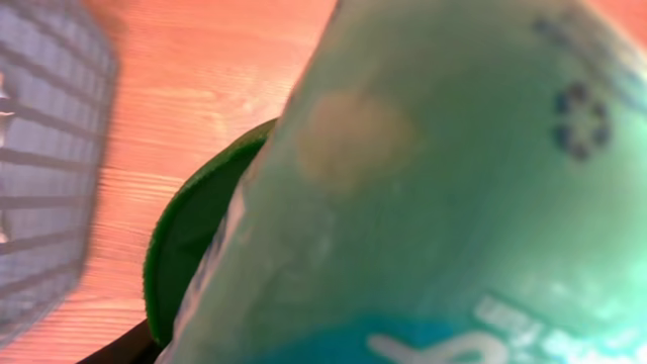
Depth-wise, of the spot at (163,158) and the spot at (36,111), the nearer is the spot at (36,111).
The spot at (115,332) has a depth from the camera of 16.4 in.
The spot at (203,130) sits 17.5 in from the camera.
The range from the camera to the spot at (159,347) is 2.4 in.
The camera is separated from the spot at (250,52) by 18.1 in.
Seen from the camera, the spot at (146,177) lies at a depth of 16.9 in.
